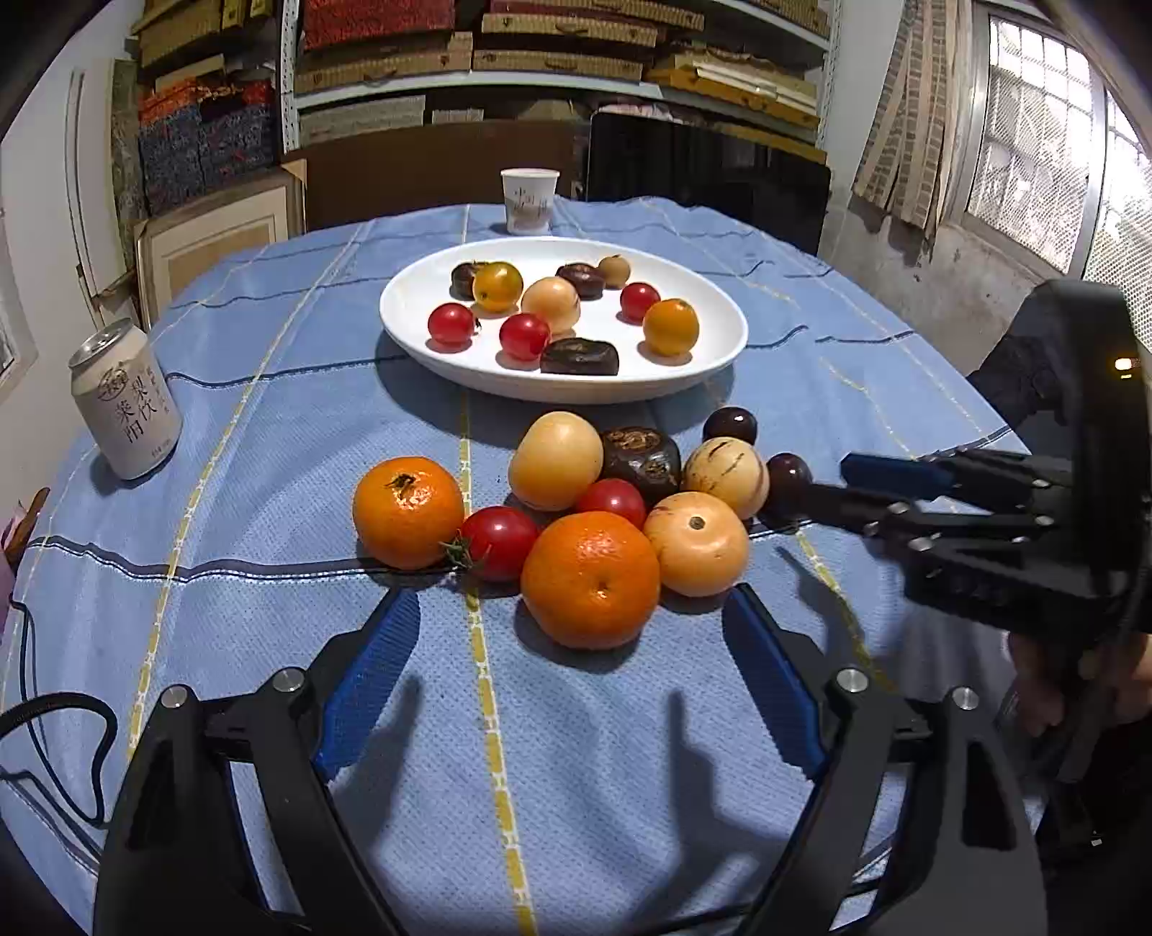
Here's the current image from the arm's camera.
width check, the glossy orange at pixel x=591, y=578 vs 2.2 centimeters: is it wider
yep
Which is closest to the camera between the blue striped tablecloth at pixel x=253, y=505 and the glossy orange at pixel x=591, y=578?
the glossy orange
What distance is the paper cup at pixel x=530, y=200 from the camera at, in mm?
460 millimeters
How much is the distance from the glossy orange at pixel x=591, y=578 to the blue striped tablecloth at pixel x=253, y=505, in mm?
173 millimeters
